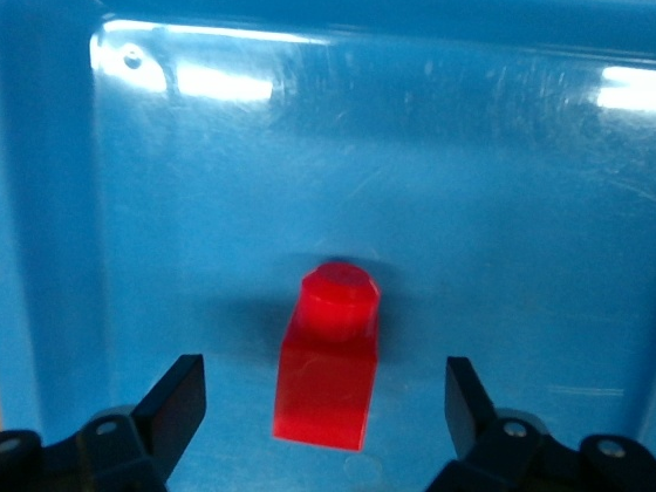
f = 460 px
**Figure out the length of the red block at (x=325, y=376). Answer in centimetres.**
Roughly 6.1 centimetres at its longest.

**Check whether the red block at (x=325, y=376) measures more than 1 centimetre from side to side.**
Yep.

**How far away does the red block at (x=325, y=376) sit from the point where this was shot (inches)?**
About 5.6 inches.

